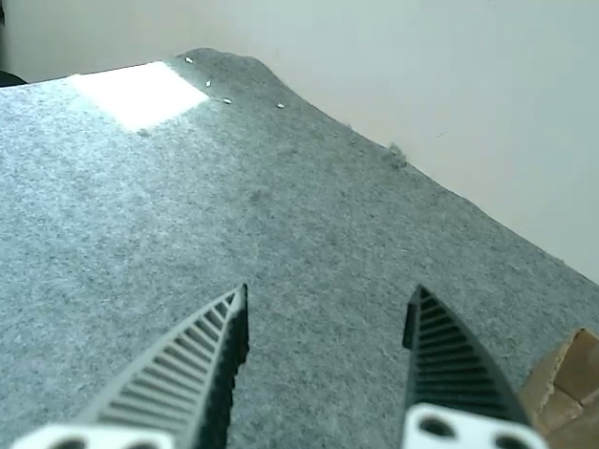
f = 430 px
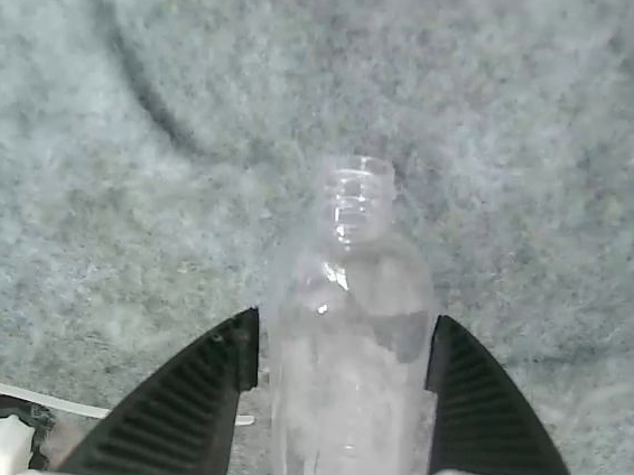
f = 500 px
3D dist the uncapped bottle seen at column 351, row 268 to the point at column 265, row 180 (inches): 1.3
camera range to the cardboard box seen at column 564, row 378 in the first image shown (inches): 12.4
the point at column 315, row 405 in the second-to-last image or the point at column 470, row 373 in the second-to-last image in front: point at column 470, row 373 in the second-to-last image
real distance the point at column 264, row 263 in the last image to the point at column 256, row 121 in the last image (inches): 1.6
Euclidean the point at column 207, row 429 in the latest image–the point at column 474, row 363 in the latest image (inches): 2.3
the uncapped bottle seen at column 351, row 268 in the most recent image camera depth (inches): 5.3
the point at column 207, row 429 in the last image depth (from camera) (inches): 3.7
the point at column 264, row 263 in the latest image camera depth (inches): 5.8
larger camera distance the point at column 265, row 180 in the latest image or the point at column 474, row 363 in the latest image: point at column 265, row 180 in the latest image
